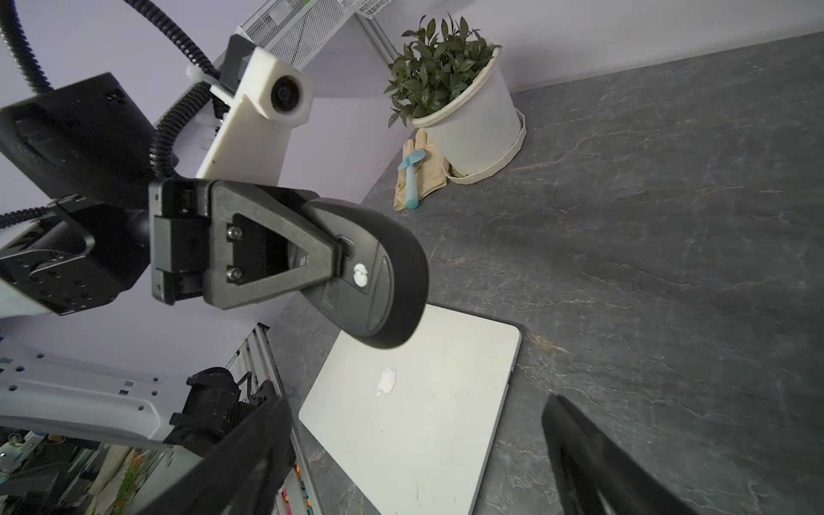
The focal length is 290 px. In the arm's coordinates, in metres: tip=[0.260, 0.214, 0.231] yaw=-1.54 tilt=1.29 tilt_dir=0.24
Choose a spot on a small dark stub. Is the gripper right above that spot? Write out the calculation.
Small dark stub: at (345, 243)
Spot straight below the gripper: (581, 492)
Gap right in the image: about -0.022 m
Gap up in the image: about 0.065 m
Image right, in the arm's axes = (cos(yaw), sin(yaw)) = (cos(-1.54), sin(-1.54)) = (0.031, -1.000)
Image up, in the arm's axes = (-sin(yaw), cos(yaw)) = (1.000, 0.031)
Move = gap right * image right + gap up * image up = -0.022 * (0.031, -1.000) + 0.065 * (1.000, 0.031) = (0.064, 0.024) m
Goal = tip + move = (0.260, 0.214) + (0.064, 0.024) = (0.324, 0.238) m
Distance to move = sqrt(0.064^2 + 0.024^2) = 0.068 m
Lined up (within 0.02 m)? 0.068 >= 0.02, so no
